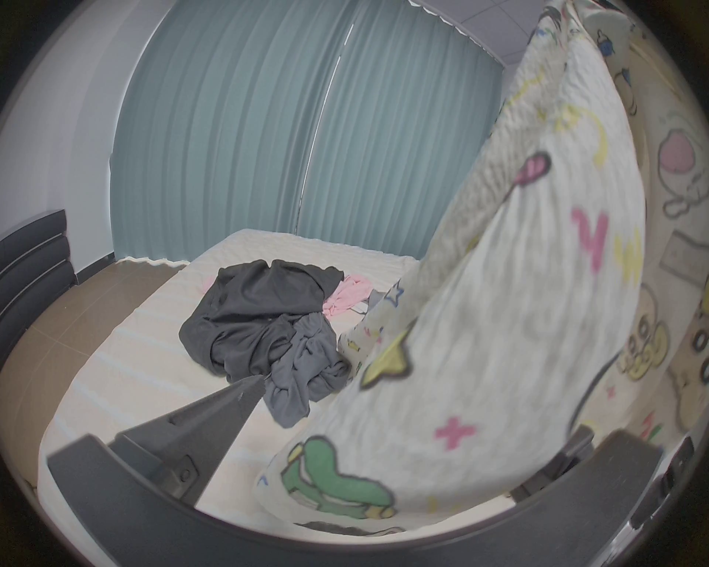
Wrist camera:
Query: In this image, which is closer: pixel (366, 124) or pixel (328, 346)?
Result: pixel (328, 346)
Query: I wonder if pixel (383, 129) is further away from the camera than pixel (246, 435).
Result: yep
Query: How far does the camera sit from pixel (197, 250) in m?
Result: ~1.30 m
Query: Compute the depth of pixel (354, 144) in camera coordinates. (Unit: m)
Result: ~1.23 m
